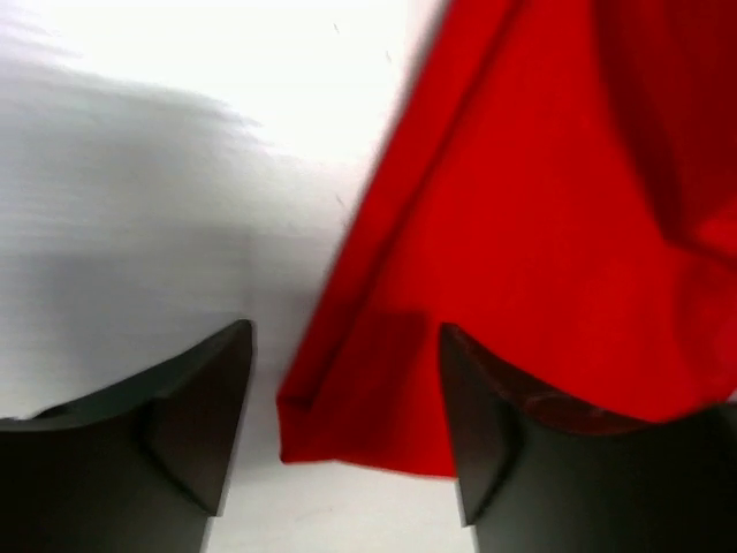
Q1. hey which is further back, the surface at (x=76, y=273) or the surface at (x=673, y=293)
A1. The surface at (x=673, y=293).

Q2. I'd like the distance from the camera to the surface at (x=112, y=415).
A2. 7.2 cm.

Q3. What's the z-distance of the surface at (x=453, y=514) from the camera?
A3. 22.5 cm.

Q4. From the camera, how far is the surface at (x=439, y=529)?
A4. 22.5 cm.

